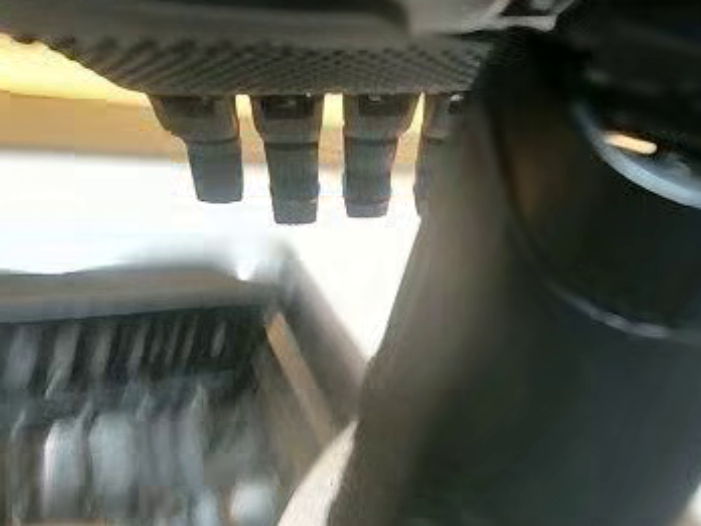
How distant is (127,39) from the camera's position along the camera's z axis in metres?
0.063

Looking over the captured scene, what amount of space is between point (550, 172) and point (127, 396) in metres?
0.346

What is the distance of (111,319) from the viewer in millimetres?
328

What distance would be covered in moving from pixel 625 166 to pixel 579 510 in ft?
0.123

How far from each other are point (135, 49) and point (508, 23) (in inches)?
1.52

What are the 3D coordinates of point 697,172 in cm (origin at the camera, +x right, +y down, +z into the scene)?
(3.0, -0.8, 5.2)

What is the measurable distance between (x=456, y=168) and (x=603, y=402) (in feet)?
0.088

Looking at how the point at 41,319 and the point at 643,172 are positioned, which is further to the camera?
the point at 41,319

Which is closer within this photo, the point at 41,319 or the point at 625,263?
the point at 625,263

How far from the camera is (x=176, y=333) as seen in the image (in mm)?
346

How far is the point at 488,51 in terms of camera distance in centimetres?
6.3

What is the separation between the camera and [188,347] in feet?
1.160

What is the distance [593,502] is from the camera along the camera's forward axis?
0.064 meters

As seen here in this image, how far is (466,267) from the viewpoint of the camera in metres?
0.061

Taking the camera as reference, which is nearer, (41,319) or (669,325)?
(669,325)

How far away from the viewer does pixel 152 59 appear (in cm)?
6.8

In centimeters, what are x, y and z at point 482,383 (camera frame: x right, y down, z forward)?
(1.4, 1.3, 6.3)

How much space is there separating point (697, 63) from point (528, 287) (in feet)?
0.079

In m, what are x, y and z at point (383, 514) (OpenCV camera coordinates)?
(0.004, 0.031, 0.076)

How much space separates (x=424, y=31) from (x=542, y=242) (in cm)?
2.4

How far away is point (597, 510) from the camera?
6.5cm
